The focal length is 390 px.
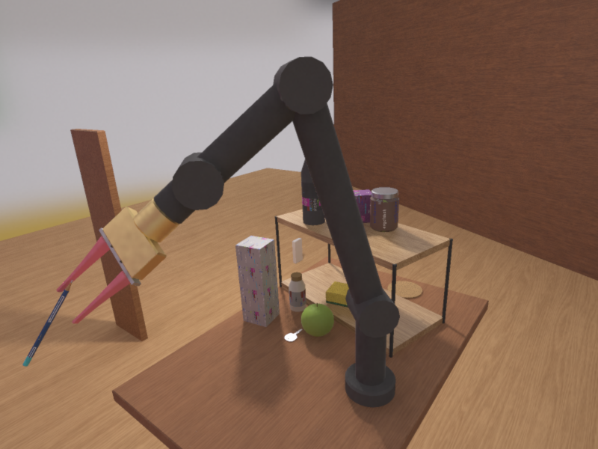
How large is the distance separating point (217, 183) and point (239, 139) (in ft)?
0.237

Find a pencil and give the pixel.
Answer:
[47,325]

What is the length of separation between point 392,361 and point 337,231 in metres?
0.391

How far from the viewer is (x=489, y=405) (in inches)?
72.19

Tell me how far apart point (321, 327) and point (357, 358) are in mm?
184

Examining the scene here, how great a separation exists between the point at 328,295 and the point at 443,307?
0.292 meters

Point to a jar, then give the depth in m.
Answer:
(384, 209), 0.939 m

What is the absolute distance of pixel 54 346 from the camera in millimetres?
2418

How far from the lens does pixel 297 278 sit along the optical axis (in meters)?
1.033

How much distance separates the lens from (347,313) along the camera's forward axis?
1.012 metres

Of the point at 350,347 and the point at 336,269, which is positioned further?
the point at 336,269

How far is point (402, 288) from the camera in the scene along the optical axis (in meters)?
1.143

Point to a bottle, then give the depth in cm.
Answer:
(297, 292), 103.9 cm

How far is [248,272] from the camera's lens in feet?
3.160

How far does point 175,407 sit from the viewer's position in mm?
758

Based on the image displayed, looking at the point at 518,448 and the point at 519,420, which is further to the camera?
the point at 519,420

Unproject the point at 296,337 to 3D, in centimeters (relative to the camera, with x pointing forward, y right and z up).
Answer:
(94.7, -0.6, -27.3)

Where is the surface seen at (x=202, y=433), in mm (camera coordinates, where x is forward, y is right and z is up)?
(697, -173, -374)

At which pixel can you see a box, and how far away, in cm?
(258, 280), 95.7 cm

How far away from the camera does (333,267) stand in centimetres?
126.6

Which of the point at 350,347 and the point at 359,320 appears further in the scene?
the point at 350,347
